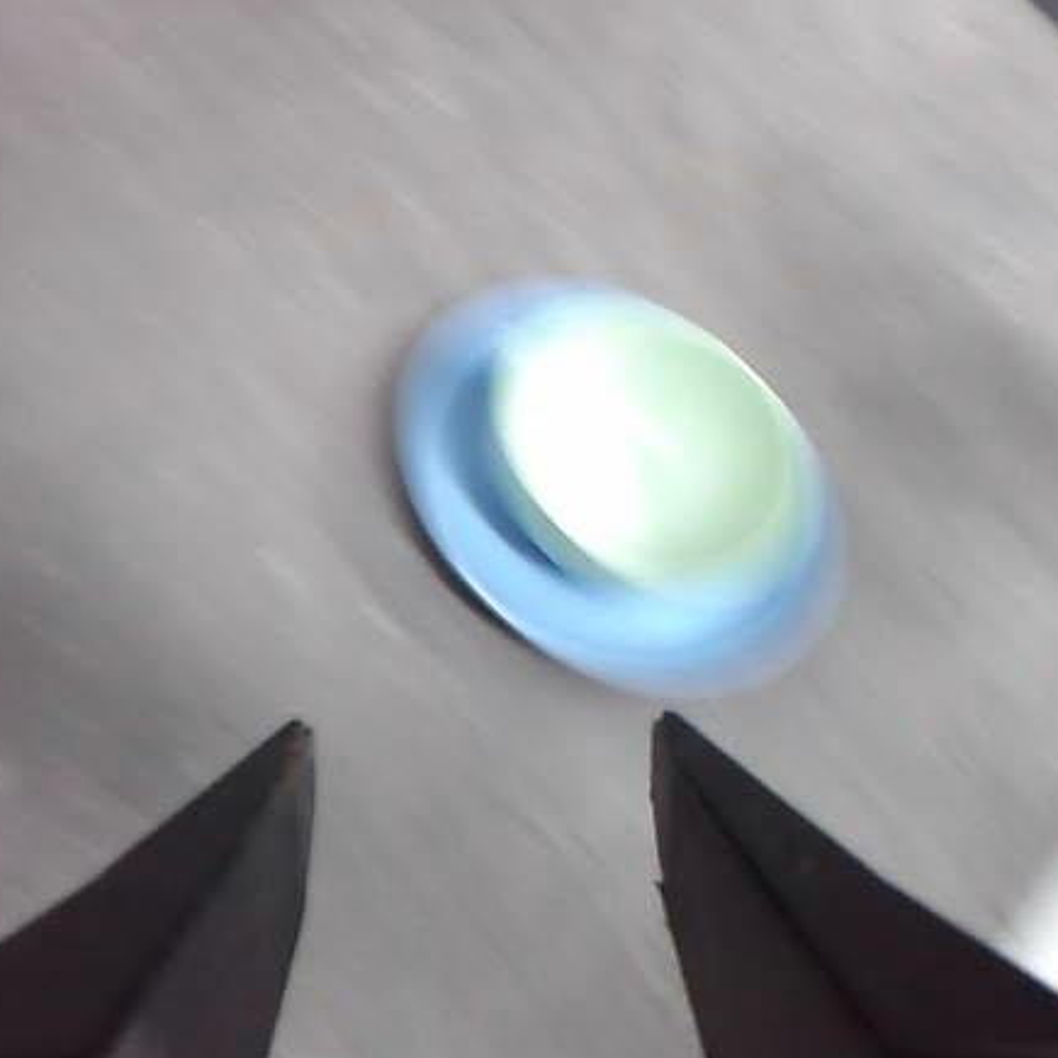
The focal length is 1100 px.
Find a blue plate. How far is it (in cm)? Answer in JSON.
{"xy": [716, 636], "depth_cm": 48.3}
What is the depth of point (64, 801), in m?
0.370
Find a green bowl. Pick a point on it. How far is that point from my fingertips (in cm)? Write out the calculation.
Where the fingertips would meet: at (496, 750), depth: about 12.3 cm
Green bowl: at (650, 448), depth: about 52.4 cm
Ahead = object depth - fingertip depth = 52.4 - 12.3 = 40.1 cm
Right of the fingertips: about 7.6 cm
Down from the fingertips: about -4.7 cm
Total distance = sqrt(ahead^2 + right^2 + down^2) = sqrt(40.1^2 + 7.6^2 + (-4.7)^2) = 41.1 cm
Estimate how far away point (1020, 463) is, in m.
0.609
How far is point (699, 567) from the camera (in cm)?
48.7
